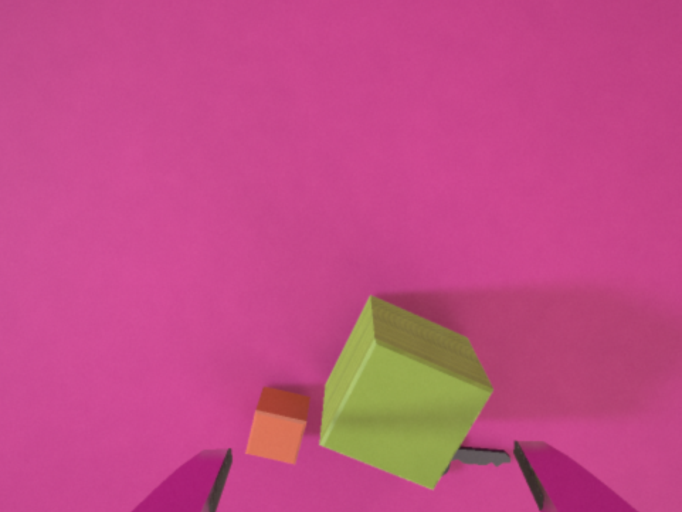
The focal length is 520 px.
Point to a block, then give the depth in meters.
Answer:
(278, 424), 0.208 meters

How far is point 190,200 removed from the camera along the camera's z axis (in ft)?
0.675

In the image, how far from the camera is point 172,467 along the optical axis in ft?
0.782

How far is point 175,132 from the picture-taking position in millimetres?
199

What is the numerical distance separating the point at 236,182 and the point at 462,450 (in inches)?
5.94

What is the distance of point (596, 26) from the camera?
18.6cm

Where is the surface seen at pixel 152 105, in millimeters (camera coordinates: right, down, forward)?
(-70, -56, 197)

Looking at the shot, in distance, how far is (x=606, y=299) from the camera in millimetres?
213

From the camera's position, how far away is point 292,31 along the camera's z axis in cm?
18.9

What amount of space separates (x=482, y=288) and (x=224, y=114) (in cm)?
12.2

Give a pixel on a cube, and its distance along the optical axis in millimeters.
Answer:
(403, 393), 176 millimeters

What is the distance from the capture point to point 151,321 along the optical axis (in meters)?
0.219

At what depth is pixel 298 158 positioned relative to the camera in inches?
7.89

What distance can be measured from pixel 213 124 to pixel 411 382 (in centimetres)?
11.9

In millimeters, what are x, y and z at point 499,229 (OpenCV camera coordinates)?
(63, -11, 206)
